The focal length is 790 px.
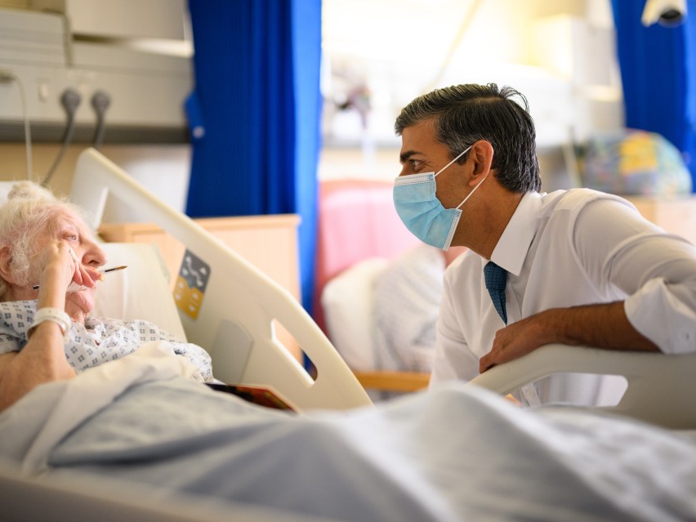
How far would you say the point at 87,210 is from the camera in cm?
227

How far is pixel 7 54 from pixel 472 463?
2.38 meters

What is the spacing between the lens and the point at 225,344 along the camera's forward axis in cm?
211

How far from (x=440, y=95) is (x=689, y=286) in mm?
747

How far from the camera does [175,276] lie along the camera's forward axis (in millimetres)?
2555

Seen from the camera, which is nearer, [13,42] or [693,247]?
[693,247]

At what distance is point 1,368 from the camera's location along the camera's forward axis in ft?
4.72

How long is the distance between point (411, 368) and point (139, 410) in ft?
6.05

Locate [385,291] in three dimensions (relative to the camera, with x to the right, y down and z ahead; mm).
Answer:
(145, 118, 3077)

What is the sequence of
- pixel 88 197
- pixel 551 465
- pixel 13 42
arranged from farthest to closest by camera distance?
pixel 13 42, pixel 88 197, pixel 551 465

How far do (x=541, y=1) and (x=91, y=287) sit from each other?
4.28 m

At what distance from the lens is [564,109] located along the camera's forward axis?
4.98 metres

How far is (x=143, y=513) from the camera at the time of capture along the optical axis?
34.6 inches

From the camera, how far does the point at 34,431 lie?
47.9 inches

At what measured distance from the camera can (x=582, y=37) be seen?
5.07 m

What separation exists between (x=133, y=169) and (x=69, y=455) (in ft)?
7.14

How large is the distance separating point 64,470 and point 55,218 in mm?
812

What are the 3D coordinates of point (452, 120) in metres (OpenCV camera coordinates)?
(0.24, -0.33, 1.86)

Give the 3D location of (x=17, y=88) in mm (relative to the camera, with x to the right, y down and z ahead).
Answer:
(-1151, -600, 2744)

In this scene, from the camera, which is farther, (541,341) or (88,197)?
(88,197)

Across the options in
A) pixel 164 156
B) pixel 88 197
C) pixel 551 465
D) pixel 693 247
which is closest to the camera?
pixel 551 465

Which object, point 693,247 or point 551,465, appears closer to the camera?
point 551,465

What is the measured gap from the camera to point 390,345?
119 inches
